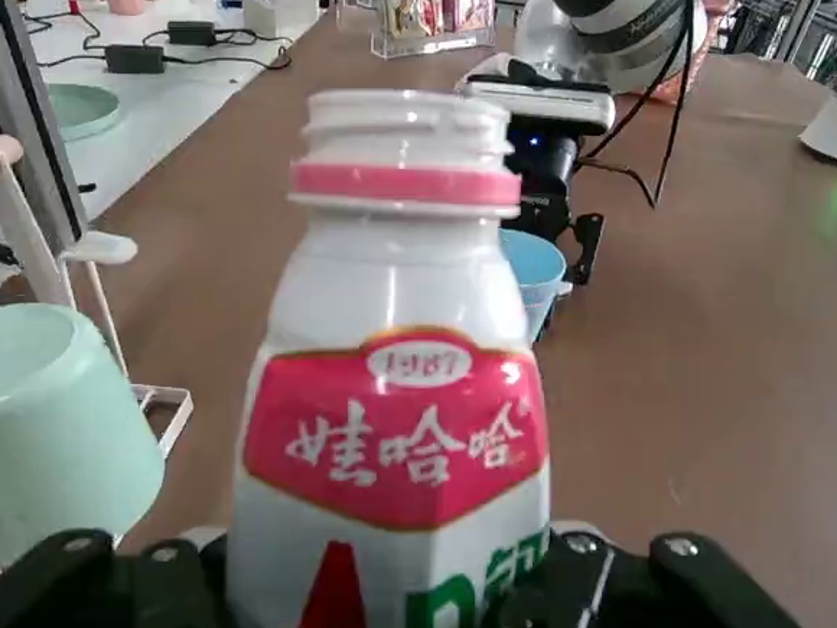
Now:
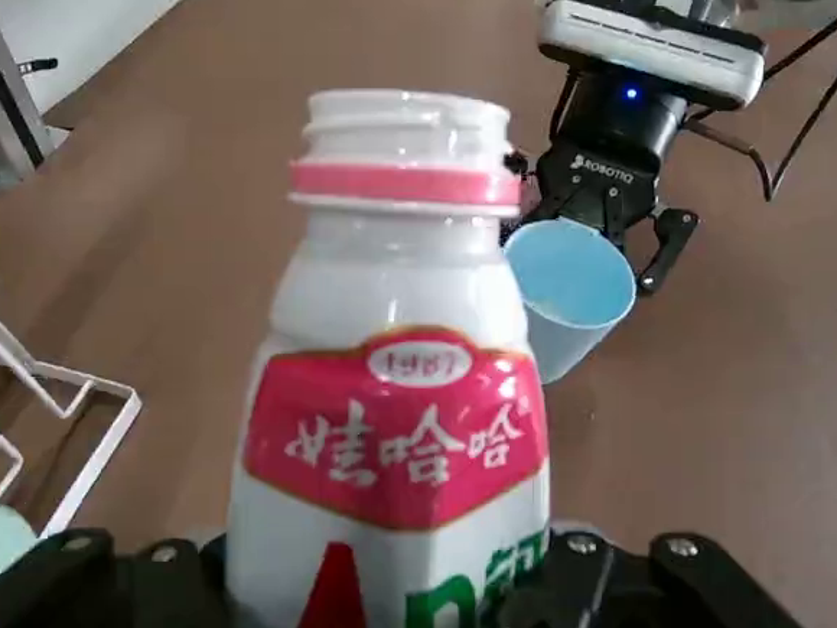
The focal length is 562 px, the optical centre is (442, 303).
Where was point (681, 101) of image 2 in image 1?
[571, 142]
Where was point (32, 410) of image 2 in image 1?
hidden
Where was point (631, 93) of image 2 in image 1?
[534, 140]
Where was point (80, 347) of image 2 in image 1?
[140, 369]
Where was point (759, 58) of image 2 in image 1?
[609, 97]
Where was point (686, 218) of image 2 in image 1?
[594, 219]
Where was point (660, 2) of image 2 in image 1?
[538, 74]
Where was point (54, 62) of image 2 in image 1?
[93, 186]
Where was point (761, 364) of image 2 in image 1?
[682, 330]
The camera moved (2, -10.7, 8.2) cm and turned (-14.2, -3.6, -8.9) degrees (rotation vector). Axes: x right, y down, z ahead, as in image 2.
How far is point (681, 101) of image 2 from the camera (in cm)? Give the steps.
Same point in image 1: (571, 142)
Lens distortion: small
Without the rotation = (571, 142) rotated by (14.2, 3.6, 8.9) degrees = (663, 1)
Shift in y = 1 - 101 = -100 px
Pixels from centre = 1 - 303 = -302 px
Depth = (focal length * move down - pixels from centre * move ahead) / shift = (562 * (-10.7) - (-302) * 8.2) / (-100) = (-6013.4 - (-2476.4)) / (-100) = -3537 / (-100) = 35.4 cm
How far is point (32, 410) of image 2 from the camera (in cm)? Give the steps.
Same point in image 1: hidden, so can't triangulate
Depth: about 29.4 cm
